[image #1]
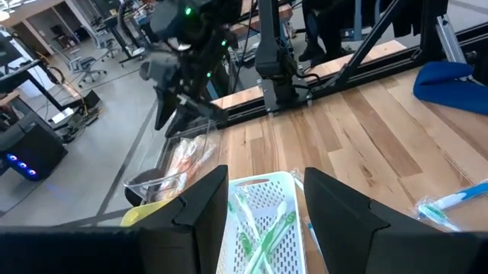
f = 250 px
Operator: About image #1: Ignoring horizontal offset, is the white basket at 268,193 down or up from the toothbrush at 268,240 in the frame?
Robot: up
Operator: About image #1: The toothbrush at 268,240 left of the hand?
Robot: No.
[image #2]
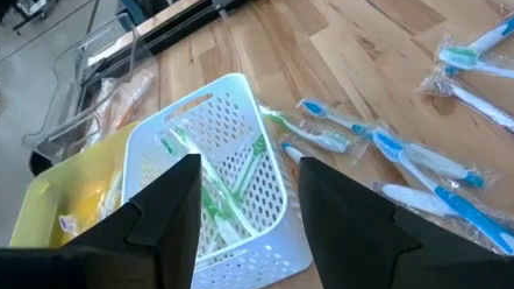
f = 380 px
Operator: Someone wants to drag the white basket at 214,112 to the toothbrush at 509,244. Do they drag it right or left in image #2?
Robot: right
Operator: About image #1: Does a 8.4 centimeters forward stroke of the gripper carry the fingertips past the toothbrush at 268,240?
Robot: No.
